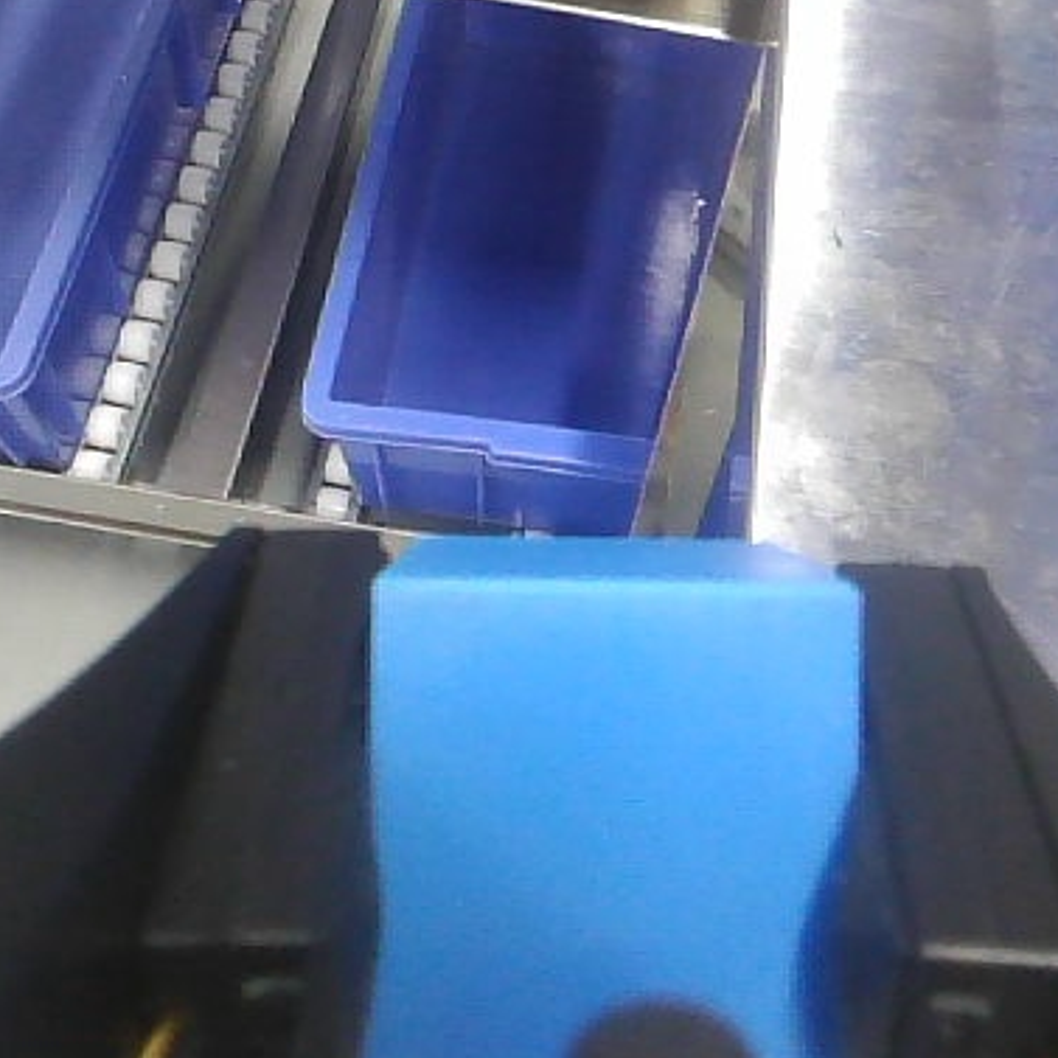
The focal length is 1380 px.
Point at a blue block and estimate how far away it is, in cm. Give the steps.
Position in the image: (615, 722)
Edge pixels: (608, 1010), (619, 541)
Span in pixels = sqrt((619 - 608)^2 + (1010 - 541)^2) = 469 px
Actual span ≈ 3.1 cm
Distance from the camera = focal length * actual span / span in pixels = 1380 * 3.1 / 469 = 9.1 cm
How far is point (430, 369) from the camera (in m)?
0.99
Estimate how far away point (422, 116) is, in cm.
102.1
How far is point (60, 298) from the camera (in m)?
0.84
